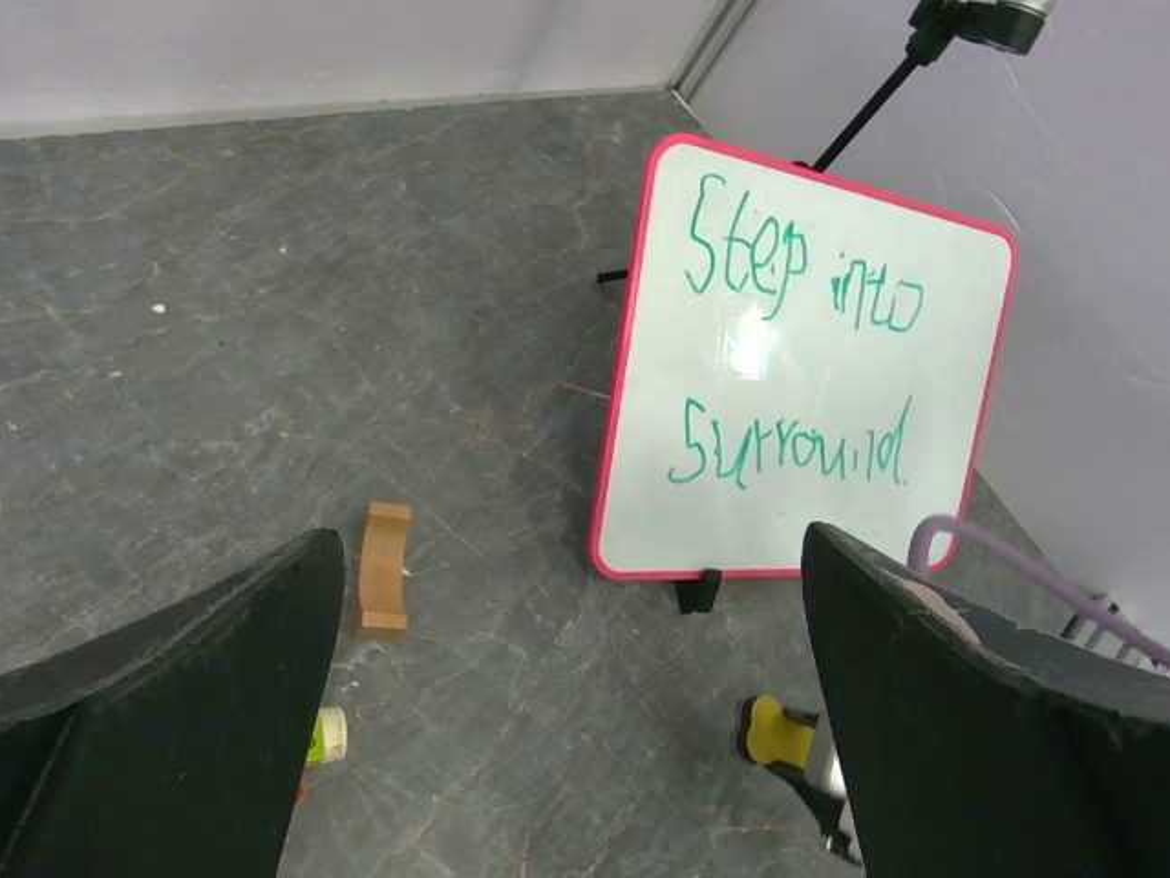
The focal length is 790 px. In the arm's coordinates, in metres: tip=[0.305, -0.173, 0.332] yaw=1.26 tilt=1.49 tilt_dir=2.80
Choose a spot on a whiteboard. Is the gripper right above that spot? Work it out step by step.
Whiteboard: at (816, 291)
Where the gripper would land: (314, 817)
Offset right in the image ≈ 0.254 m
Offset up in the image ≈ 0.320 m
Image right, in the arm's axes = (cos(yaw), sin(yaw)) = (cos(1.26), sin(1.26)) = (0.306, 0.952)
Image up, in the arm's axes = (-sin(yaw), cos(yaw)) = (-0.952, 0.306)
Move = offset right × image right + offset up × image up = 0.254 × (0.306, 0.952) + 0.320 × (-0.952, 0.306) = (-0.227, 0.340) m
New position = tip + move = (0.305, -0.173) + (-0.227, 0.340) = (0.078, 0.167) m
Distance to move = √((-0.227)² + 0.340²) = 0.409 m
Lined up (within 0.02 m)? 0.409 ≥ 0.02, so no
